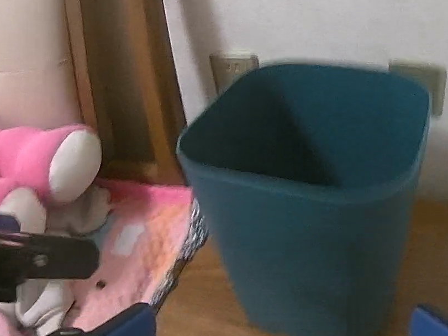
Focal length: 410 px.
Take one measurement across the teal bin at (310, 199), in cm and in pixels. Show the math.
True size ≈ 34.9 cm
Opposite edges: (262, 330), (319, 64)
Apparent size = √((319 - 262)² + (330 - 64)²) = 272 px
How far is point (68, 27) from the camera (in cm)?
56.4
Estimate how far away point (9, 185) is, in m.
0.509
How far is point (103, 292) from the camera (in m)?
0.601
